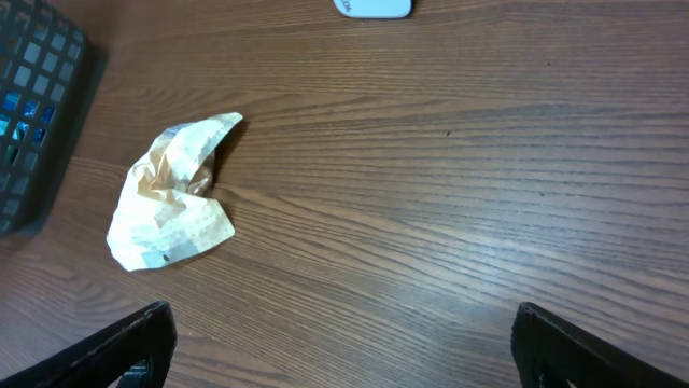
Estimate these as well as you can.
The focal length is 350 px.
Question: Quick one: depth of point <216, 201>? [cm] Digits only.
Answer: 38.2

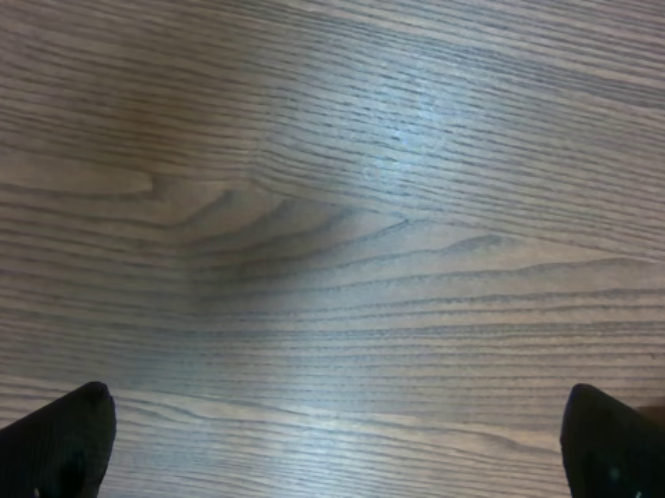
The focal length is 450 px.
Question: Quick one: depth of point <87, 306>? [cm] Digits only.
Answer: 23.9

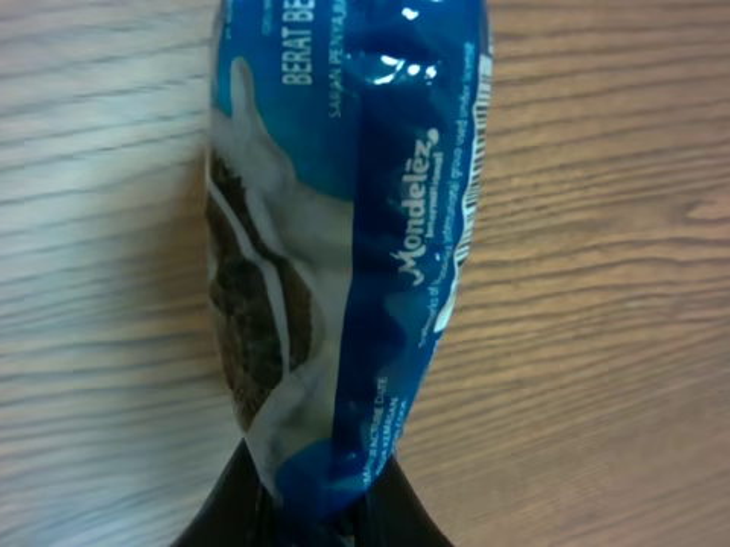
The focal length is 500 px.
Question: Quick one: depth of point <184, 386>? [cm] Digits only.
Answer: 18.9

